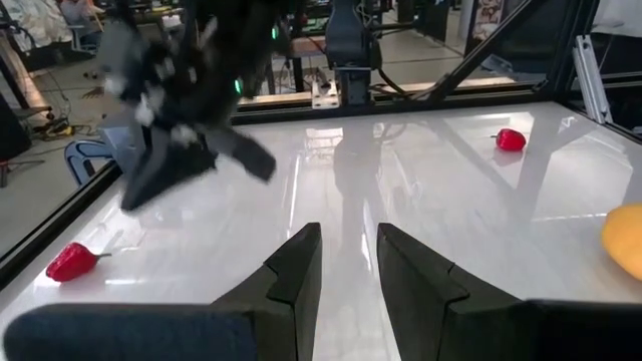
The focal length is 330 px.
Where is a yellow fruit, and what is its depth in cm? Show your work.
Position in the image: (623, 226)
Opposite edges: (621, 206), (621, 267)
Span in the image = 267 - 206 = 61 px
Actual span ~ 4.8 cm
Depth = focal length * actual span / span in the image = 330 * 4.8 / 61 = 26.0 cm
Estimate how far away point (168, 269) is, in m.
0.297
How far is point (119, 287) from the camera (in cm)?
28.2
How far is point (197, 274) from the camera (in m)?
0.289
